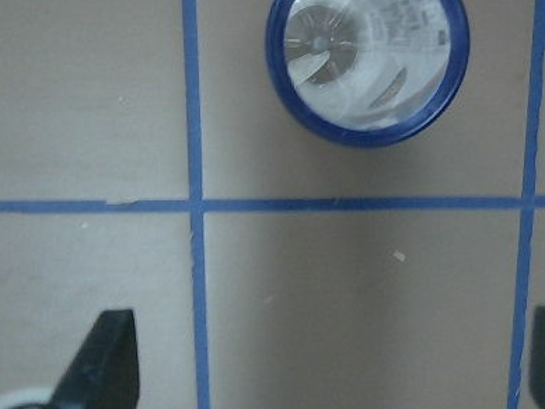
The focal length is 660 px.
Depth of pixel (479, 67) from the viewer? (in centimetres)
45.4

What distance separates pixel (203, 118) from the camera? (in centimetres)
46.2

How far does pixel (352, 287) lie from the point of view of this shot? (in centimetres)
49.8

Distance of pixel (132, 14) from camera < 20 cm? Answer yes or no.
no

